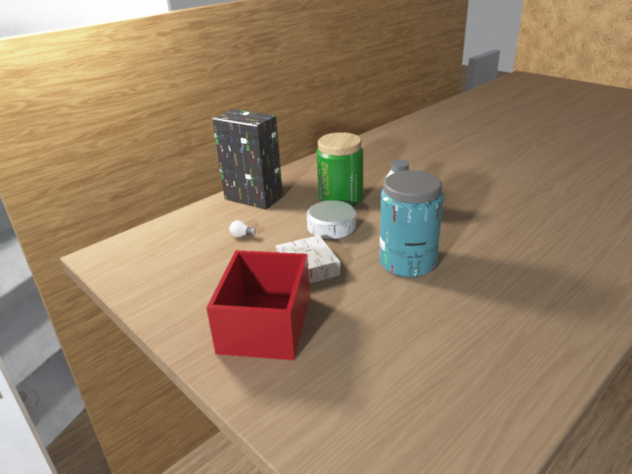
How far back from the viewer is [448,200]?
3.237 feet

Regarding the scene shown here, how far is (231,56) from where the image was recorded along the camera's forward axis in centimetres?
121.8

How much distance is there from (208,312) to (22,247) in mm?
624

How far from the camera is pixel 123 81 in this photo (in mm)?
1063

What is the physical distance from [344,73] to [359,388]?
1103mm

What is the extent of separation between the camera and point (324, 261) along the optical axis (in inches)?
30.71

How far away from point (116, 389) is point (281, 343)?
87.9 centimetres

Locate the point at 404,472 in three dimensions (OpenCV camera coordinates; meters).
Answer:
(0.086, 0.231, 0.511)

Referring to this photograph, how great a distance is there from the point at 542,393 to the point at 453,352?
0.109m

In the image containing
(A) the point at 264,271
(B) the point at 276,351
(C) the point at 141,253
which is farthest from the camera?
(C) the point at 141,253

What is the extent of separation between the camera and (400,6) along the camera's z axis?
61.55 inches

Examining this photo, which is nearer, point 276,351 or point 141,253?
point 276,351

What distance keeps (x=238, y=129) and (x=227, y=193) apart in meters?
0.146

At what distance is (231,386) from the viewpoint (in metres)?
0.614

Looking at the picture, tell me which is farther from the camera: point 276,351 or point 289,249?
point 289,249

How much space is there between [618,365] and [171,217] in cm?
74.8

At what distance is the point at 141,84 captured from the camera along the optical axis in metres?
1.090

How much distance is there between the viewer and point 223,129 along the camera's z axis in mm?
940

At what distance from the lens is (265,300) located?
746mm

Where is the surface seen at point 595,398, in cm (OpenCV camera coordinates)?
(31.8, 18.4, 59.2)

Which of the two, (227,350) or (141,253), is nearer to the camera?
(227,350)

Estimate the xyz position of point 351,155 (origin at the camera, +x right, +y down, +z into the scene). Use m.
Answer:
(0.064, -0.145, 0.925)

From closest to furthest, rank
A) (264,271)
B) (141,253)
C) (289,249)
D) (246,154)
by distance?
1. (264,271)
2. (289,249)
3. (141,253)
4. (246,154)
